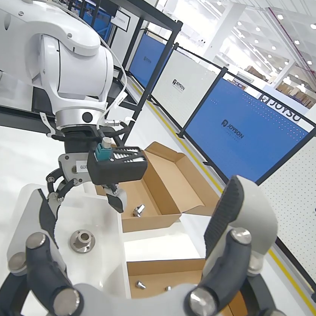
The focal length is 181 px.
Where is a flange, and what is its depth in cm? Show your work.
Location: (81, 241)
Opposite edges: (71, 235), (93, 248)
Span in pixels = sqrt((93 - 71)**2 + (248 - 235)**2) = 26 px
Physical span ~ 5.3 cm
Distance = focal length * physical span / span in pixels = 181 * 5.3 / 26 = 36.9 cm
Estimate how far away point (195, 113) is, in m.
2.433
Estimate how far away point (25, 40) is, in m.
0.221
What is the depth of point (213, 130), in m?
2.208
